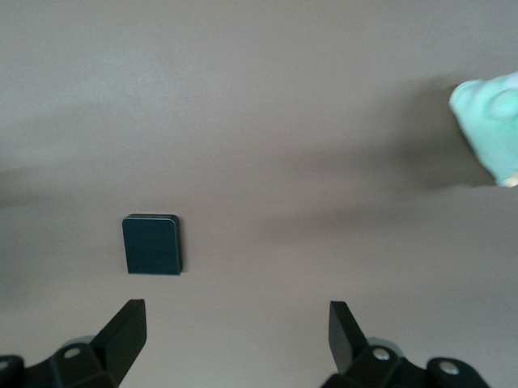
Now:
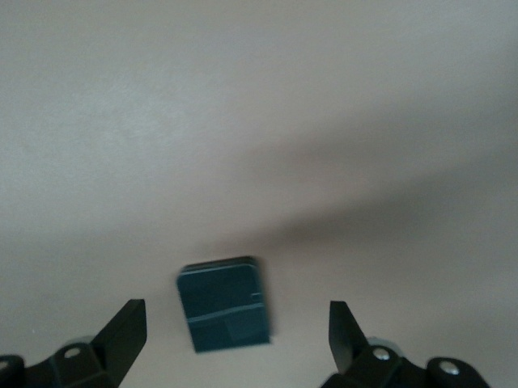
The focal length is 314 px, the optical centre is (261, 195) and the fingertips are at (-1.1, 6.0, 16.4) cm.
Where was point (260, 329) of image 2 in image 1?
[174, 265]
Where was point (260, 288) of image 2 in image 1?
[177, 239]
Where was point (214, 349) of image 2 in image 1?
[141, 273]
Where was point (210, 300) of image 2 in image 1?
[143, 240]
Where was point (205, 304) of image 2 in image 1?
[140, 242]
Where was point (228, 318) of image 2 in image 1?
[154, 254]
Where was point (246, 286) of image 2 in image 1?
[169, 235]
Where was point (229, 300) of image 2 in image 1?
[156, 242]
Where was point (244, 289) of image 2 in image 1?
[167, 237]
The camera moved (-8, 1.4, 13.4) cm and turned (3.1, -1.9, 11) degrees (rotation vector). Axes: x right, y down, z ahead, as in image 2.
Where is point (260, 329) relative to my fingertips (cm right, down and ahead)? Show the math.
Match in image 1: (174, 265)
Lens distortion: small
Without the rotation = (174, 265) rotated by (-3.1, 1.9, -11) degrees = (200, 297)
Disparity in x = 200 - 260 = -60 px
Pixels from centre = 200 - 261 = -61 px
Depth = (focal length * move right - pixels from centre * move ahead) / disparity = (314 * (-8) - (-61) * 13.4) / (-60) = (-2512 - (-817.4)) / (-60) = -1694.6 / (-60) = 28.2 cm
Right of the camera = (x - centre x) * depth / focal length = (260 - 261) * 28.2 / 314 = -0.1 cm
Down from the camera = (y - centre y) * depth / focal length = (329 - 195) * 28.2 / 314 = 12.0 cm
From the fingertips = (right, down, depth) - fingertips = (-0.1, 12.0, 28.2) - (-1.1, 6.0, 16.4) = (1.0, 6.0, 11.8) cm
Between the fingers? no
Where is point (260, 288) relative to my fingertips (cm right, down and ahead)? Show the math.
Match in image 1: (177, 239)
Lens distortion: small
Without the rotation = (177, 239) rotated by (-3.1, 1.9, -11) degrees = (199, 270)
Disparity in x = 199 - 260 = -61 px
Pixels from centre = 199 - 261 = -62 px
Depth = (focal length * move right - pixels from centre * move ahead) / disparity = (314 * (-8) - (-62) * 13.4) / (-61) = (-2512 - (-830.8)) / (-61) = -1681.2 / (-61) = 27.6 cm
Right of the camera = (x - centre x) * depth / focal length = (260 - 261) * 27.6 / 314 = -0.1 cm
Down from the camera = (y - centre y) * depth / focal length = (288 - 195) * 27.6 / 314 = 8.2 cm
From the fingertips = (right, down, depth) - fingertips = (-0.1, 8.2, 27.6) - (-1.1, 6.0, 16.4) = (1.0, 2.2, 11.2) cm
Between the fingers? no
